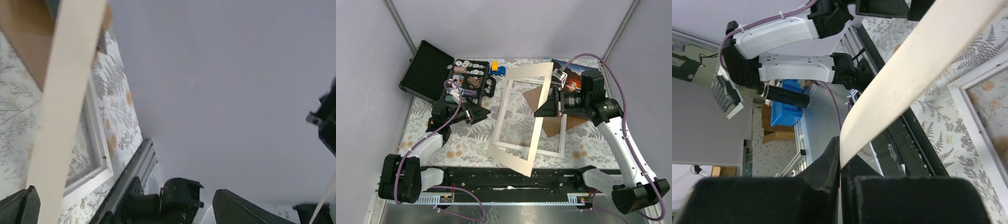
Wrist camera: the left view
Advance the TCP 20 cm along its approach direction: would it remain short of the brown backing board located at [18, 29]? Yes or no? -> Yes
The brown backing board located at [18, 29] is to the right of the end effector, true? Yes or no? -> No
